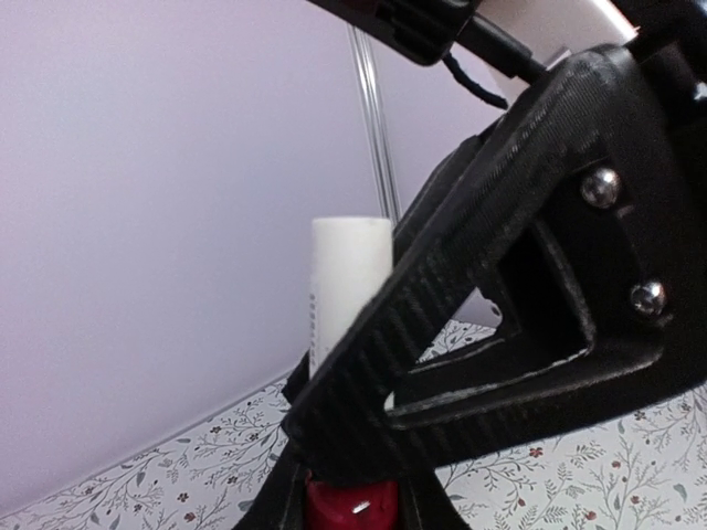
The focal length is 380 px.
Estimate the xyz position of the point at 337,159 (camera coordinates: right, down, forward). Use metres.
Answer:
(-0.026, -0.206, 0.754)

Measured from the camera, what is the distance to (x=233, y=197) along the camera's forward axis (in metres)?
0.610

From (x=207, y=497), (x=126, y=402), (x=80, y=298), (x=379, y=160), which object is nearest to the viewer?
(x=207, y=497)

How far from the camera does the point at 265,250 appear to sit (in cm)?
66.0

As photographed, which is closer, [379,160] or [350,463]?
[350,463]

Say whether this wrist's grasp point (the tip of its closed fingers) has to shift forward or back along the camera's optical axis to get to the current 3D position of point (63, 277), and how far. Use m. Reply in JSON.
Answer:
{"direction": "forward", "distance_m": 0.338}

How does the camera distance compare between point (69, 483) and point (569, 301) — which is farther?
point (69, 483)

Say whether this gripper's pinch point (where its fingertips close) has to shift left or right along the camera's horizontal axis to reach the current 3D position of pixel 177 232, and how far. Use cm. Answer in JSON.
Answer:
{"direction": "left", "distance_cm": 27.1}

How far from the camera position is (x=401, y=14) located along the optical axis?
3.21 inches

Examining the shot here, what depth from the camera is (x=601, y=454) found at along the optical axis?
341mm

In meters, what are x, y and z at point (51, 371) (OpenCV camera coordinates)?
(-0.439, 0.164, 0.417)

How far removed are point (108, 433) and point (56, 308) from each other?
217mm

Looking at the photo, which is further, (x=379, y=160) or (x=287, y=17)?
(x=379, y=160)

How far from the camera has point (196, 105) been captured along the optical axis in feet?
1.787

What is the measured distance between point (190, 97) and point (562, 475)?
743 mm

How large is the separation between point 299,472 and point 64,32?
25.43 inches

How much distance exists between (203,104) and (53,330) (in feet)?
1.395

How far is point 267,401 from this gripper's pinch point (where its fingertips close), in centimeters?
56.1

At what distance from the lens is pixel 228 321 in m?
0.619

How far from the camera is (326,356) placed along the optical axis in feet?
0.198

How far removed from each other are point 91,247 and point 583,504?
70.1 cm

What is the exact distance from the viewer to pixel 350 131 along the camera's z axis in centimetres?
77.4

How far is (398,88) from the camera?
746 mm

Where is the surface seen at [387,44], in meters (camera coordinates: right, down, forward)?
(0.010, -0.060, 0.093)

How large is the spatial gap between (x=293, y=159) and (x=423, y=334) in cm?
67.0

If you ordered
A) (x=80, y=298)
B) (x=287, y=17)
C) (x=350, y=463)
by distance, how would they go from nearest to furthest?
1. (x=350, y=463)
2. (x=80, y=298)
3. (x=287, y=17)

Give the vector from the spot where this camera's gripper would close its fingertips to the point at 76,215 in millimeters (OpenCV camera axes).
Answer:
(-391, -115, 346)
